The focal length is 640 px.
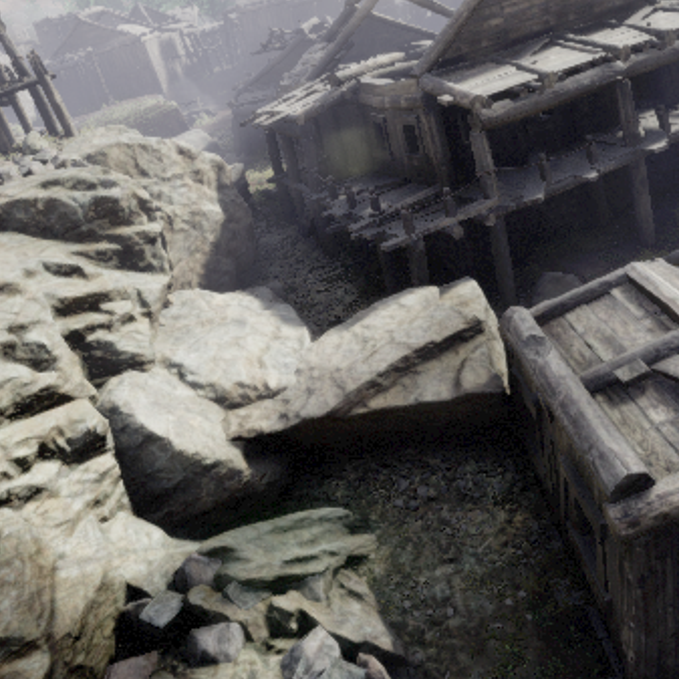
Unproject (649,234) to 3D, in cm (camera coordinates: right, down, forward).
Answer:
(864, -299, 1772)

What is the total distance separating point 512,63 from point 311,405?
10.8 m

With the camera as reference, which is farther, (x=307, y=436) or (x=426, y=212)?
(x=426, y=212)

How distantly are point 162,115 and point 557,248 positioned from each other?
109ft

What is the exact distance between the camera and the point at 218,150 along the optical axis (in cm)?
4040

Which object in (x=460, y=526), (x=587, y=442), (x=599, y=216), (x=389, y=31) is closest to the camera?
(x=587, y=442)

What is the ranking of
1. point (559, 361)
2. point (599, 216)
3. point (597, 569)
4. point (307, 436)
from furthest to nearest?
point (599, 216) → point (307, 436) → point (559, 361) → point (597, 569)

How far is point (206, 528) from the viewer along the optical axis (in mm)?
11974

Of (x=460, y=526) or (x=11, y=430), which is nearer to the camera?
(x=11, y=430)

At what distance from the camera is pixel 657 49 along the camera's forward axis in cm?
1648

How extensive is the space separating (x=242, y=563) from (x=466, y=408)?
4556 mm

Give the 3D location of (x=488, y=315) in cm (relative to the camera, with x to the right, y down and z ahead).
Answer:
(323, -59, 1402)

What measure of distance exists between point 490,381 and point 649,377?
10.1ft

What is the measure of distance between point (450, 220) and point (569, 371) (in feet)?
23.0

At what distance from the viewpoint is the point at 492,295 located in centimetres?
1735

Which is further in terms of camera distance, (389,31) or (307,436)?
(389,31)

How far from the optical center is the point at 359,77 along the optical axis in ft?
67.4

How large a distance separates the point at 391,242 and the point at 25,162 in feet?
34.7

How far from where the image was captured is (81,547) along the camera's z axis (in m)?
10.2

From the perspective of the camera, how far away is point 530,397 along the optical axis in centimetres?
971

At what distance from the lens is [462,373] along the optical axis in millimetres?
11835

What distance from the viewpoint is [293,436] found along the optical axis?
1241 centimetres

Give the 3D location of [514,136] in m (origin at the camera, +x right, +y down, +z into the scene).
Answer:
(5.06, -5.91, 17.93)
